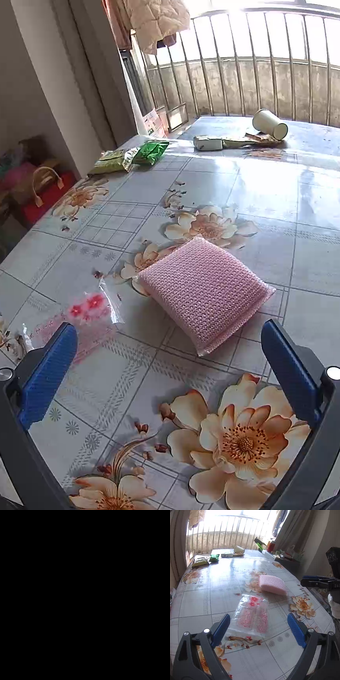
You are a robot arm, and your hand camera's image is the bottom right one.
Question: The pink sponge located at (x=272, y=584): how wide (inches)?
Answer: 4.0

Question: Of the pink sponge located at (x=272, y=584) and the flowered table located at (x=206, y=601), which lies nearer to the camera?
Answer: flowered table

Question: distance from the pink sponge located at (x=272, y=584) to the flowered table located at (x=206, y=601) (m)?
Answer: 0.212

